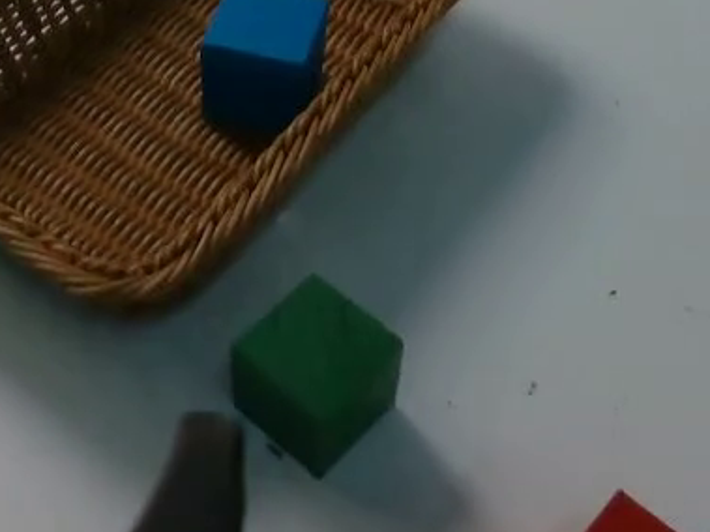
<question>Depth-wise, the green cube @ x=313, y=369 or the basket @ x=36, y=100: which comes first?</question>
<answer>the green cube</answer>
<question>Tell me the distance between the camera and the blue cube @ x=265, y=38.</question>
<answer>approximately 0.532 m</answer>
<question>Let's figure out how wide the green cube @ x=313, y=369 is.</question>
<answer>approximately 0.066 m</answer>
